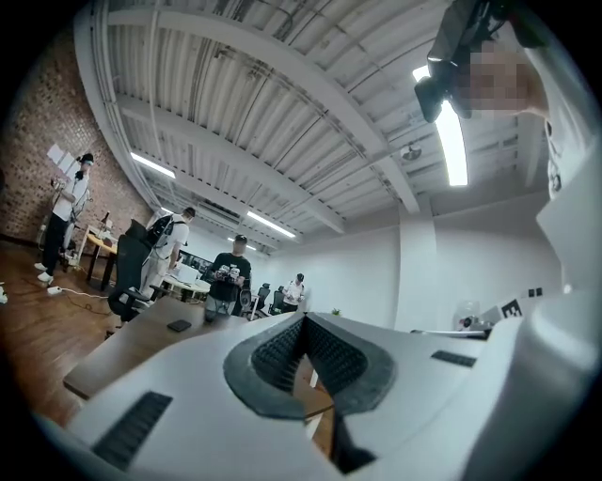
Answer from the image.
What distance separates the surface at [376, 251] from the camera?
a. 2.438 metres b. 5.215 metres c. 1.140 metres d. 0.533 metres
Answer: a
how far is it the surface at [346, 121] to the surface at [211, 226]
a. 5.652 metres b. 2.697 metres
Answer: a
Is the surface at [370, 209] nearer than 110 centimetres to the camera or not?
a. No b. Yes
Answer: a
